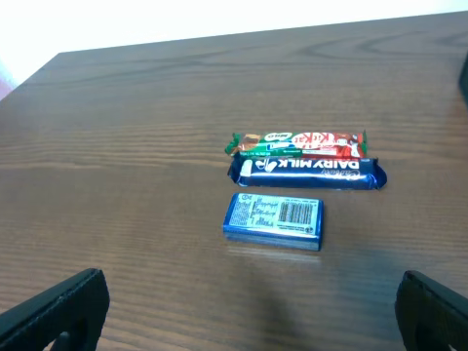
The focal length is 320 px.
> Guess how far the KitKat bar at column 312, row 144 is from the lens.
[A] 16.7 centimetres [B] 30.9 centimetres
B
> Give me the width of the blue wrapper at column 280, row 172, please.
[A] 2.7 centimetres [B] 4.0 centimetres
A
> The blue wrapper at column 280, row 172 or the small blue packet at column 269, row 219: which one is farther away from the camera?
[A] the blue wrapper [B] the small blue packet
A
> Report the longest visible dimension of the KitKat bar at column 312, row 144.
[A] 13.8 centimetres [B] 7.4 centimetres [C] 2.1 centimetres [D] 4.0 centimetres
A
> how long the blue wrapper at column 280, row 172 in real life
[A] 6.6 centimetres [B] 14.1 centimetres [C] 3.1 centimetres
B
> Please tell me how long the small blue packet at column 269, row 219 is.
[A] 11.7 centimetres [B] 7.6 centimetres
B
> Hey, how wide's the small blue packet at column 269, row 219?
[A] 18.8 centimetres [B] 3.9 centimetres [C] 8.6 centimetres [D] 1.8 centimetres
B
